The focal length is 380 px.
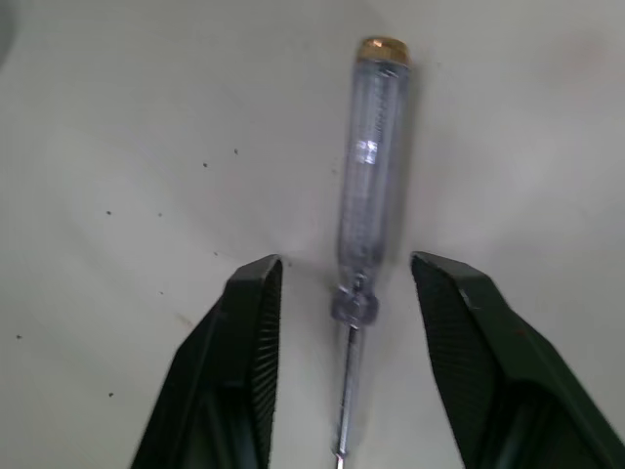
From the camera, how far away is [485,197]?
97 mm

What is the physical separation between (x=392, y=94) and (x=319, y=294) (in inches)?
2.13

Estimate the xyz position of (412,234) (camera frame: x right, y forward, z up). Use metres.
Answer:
(0.026, 0.099, 0.000)

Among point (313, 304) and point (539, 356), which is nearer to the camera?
point (539, 356)

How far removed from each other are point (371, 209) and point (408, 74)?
34mm

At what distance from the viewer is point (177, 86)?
0.10 metres

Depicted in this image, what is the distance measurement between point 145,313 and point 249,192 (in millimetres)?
47

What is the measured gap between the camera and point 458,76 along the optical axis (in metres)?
0.09

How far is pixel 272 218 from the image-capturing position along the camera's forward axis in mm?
102

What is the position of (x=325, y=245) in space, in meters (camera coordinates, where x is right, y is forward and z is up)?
(0.003, 0.102, -0.003)

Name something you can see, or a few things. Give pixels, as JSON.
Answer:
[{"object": "clear-handled screwdriver", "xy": [373, 187]}]

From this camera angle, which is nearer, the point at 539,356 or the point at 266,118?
the point at 539,356

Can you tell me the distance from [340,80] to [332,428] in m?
0.10

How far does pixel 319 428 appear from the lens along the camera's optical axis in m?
0.11

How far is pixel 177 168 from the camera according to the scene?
0.10 metres

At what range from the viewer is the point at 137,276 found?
0.11 m

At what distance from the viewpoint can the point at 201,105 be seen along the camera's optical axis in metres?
0.10

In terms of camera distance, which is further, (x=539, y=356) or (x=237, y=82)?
(x=237, y=82)
